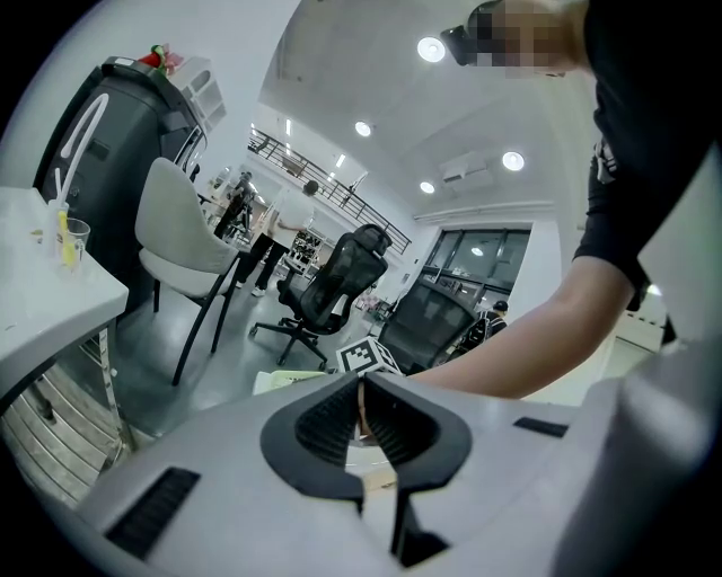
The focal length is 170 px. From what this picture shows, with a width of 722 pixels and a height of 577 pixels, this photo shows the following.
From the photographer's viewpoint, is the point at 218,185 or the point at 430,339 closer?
the point at 430,339

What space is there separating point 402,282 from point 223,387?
22.246 feet

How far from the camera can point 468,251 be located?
17.040 ft

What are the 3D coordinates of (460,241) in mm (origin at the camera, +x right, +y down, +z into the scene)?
(3725, -1794, 5635)

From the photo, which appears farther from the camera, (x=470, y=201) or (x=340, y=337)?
(x=470, y=201)

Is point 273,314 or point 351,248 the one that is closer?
point 351,248

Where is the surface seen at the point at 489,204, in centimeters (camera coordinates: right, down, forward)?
(402.4, -267.8, 423.8)

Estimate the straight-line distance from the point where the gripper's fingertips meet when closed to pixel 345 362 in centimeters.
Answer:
17.0

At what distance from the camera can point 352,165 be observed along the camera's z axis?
5.99 metres

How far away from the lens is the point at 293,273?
46.71 inches

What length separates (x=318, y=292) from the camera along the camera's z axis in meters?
1.16

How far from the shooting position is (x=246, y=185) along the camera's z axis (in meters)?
2.76

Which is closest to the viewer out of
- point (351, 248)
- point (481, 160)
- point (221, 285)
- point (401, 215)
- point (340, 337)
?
point (221, 285)

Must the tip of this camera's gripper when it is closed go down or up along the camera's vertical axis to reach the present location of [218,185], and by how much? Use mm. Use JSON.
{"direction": "up", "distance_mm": 2314}

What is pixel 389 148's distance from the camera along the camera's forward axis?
206.64 inches

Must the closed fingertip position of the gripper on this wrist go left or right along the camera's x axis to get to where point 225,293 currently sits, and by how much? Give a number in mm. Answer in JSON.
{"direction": "left", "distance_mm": 644}

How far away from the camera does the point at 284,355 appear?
1.11m

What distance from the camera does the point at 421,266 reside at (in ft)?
21.74

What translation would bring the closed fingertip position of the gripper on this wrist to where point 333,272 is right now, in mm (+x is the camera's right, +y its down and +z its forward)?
(-185, -175, 1017)

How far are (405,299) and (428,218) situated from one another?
7.00 metres

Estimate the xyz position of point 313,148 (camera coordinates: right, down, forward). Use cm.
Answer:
(-179.6, -548.7, 533.0)

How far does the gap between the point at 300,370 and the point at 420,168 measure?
23.976 ft

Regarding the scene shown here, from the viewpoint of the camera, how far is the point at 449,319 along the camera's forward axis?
1046mm

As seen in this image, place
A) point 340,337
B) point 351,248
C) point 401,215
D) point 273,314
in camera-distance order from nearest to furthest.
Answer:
point 351,248 < point 273,314 < point 340,337 < point 401,215

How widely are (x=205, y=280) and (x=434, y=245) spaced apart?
7295mm

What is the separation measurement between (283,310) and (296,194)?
1.50 m

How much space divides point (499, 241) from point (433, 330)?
527.6 cm
